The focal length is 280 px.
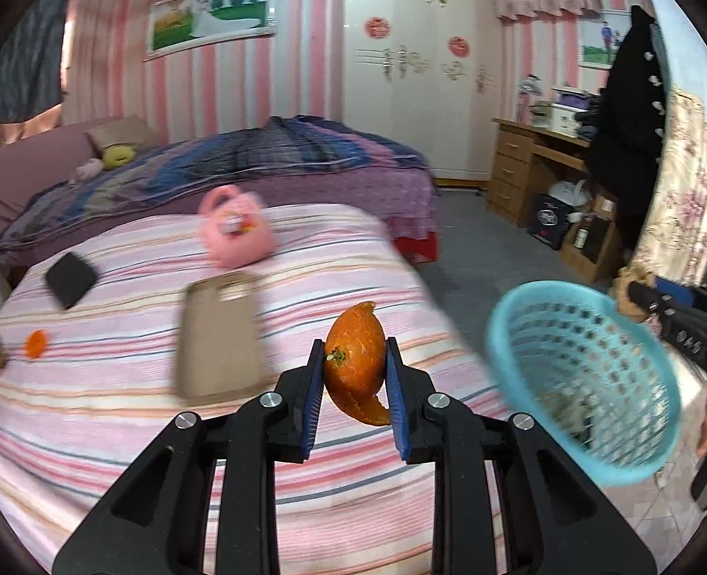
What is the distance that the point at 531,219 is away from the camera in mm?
1618

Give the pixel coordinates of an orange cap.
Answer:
(35, 342)

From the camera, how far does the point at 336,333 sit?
111 mm

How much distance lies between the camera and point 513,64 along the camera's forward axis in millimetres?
1711

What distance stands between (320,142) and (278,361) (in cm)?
93.4

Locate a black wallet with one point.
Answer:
(69,280)

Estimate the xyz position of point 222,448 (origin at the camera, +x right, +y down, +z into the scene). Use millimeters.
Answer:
(-36, 45, 63)

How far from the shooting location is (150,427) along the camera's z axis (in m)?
0.14

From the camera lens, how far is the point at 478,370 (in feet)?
0.64

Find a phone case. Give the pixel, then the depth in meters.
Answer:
[218, 338], 0.211 meters

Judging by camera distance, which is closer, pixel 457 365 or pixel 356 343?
pixel 356 343

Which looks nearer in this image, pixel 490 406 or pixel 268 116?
pixel 490 406

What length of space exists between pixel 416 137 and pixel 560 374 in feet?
7.47

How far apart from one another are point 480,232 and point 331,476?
5.721 ft

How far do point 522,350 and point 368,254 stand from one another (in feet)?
0.76

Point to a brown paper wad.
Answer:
(623,305)

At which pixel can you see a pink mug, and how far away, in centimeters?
[234, 231], 26.8 centimeters

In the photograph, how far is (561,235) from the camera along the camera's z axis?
140.1cm

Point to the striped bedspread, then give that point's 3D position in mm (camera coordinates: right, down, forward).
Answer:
(125, 399), at (-175, 88, 152)

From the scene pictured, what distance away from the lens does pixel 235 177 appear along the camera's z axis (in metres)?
0.74

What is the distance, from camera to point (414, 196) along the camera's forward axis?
88.5cm

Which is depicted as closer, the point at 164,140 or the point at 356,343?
the point at 356,343

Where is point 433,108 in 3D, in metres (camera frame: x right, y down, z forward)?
(0.678, -1.503, 1.973)
